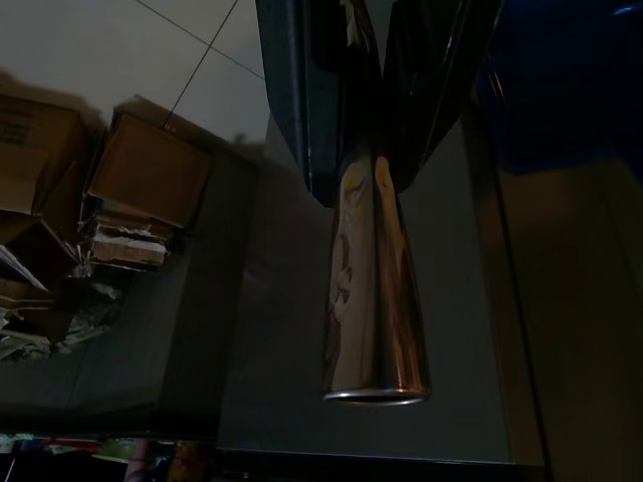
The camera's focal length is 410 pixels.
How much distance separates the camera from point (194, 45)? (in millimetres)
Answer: 876
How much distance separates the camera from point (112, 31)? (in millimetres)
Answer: 844
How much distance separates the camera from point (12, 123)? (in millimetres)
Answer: 911
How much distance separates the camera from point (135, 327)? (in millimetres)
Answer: 1068
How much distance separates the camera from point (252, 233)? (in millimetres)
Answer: 874
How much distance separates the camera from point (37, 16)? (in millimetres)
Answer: 810
